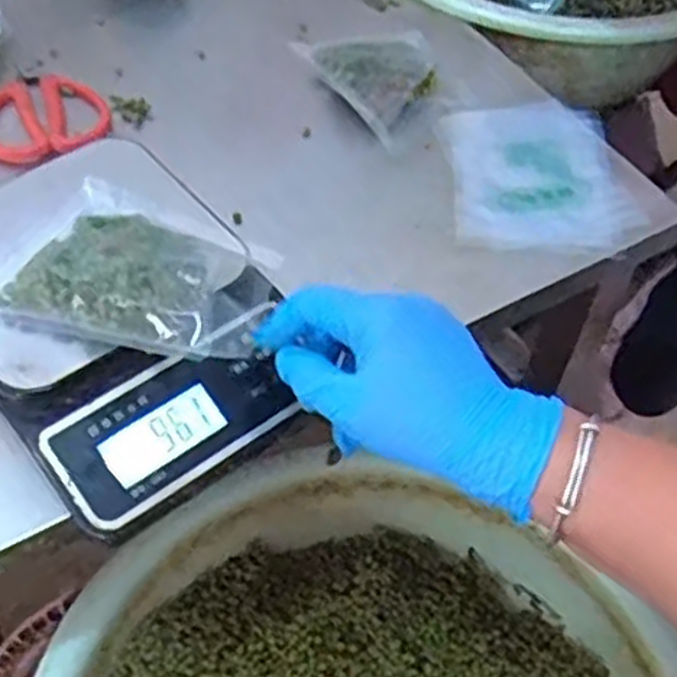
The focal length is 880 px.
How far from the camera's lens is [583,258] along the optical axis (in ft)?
1.798

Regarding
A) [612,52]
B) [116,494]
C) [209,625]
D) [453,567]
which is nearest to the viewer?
[116,494]

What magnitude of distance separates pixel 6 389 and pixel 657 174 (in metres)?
0.993

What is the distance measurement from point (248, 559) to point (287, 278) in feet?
0.666

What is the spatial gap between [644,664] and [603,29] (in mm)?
479

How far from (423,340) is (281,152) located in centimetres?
26.9

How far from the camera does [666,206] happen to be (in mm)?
582

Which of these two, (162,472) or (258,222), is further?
(258,222)

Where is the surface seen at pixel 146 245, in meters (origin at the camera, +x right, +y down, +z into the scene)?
(-0.095, -0.046, 0.436)

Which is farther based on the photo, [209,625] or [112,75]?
[112,75]

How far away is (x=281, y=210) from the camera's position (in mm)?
578

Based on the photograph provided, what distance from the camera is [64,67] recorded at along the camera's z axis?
667 millimetres

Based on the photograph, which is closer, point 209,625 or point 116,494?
point 116,494

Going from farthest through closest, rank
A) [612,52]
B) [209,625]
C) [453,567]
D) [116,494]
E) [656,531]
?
[612,52] > [453,567] > [209,625] > [116,494] > [656,531]

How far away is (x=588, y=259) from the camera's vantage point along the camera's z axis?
1.796ft

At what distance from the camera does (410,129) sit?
61.6 cm

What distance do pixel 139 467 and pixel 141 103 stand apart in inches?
12.03

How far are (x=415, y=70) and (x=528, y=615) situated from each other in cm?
39.0

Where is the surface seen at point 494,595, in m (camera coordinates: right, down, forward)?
(0.111, 0.183, 0.620)

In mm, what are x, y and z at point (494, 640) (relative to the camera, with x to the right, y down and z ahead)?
(107, 207, 598)

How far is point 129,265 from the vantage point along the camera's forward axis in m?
0.433

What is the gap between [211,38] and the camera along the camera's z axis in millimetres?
687

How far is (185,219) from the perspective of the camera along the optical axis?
47.6 centimetres
